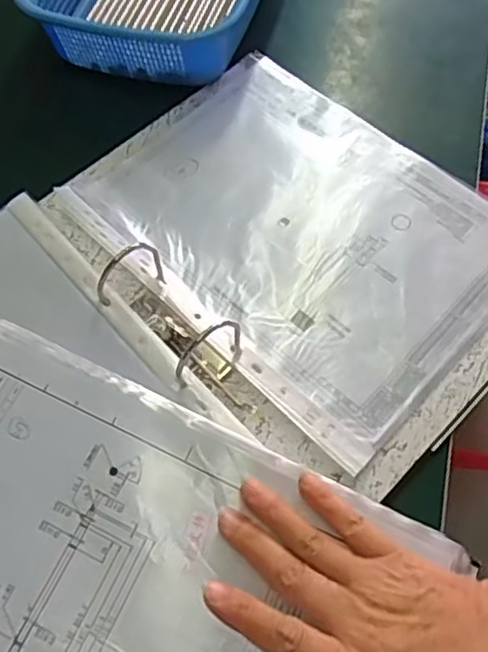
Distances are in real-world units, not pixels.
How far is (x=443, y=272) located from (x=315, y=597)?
0.836ft

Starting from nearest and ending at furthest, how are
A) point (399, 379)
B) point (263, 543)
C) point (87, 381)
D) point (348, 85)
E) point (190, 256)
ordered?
1. point (263, 543)
2. point (87, 381)
3. point (399, 379)
4. point (190, 256)
5. point (348, 85)

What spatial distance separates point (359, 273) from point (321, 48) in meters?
0.250

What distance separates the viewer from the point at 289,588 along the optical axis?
312 mm

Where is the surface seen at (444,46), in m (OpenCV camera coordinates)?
(0.191, -0.266, 0.585)

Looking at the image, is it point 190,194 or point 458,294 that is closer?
point 458,294

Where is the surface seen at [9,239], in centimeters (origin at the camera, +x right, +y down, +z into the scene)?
(-16.5, -6.1, 44.8)

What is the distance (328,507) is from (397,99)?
37.2 cm

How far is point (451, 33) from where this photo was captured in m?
0.592

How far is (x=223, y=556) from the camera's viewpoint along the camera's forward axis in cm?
33.9

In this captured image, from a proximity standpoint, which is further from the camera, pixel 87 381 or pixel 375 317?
pixel 375 317

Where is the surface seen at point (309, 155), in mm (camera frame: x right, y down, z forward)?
(54, -141, 519)

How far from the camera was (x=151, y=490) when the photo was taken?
0.352 meters

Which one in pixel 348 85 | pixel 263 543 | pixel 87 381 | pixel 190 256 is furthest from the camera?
pixel 348 85

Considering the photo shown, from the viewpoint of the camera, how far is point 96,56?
550mm

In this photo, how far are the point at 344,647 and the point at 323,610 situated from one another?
18 mm

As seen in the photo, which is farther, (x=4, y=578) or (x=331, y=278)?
(x=331, y=278)

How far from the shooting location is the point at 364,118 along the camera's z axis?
1.739ft

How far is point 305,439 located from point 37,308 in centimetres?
19.7

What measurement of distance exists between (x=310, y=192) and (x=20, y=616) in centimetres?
34.4

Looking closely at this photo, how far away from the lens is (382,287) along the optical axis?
18.20 inches

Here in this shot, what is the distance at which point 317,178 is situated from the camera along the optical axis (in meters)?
0.508

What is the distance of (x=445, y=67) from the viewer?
57.1 cm
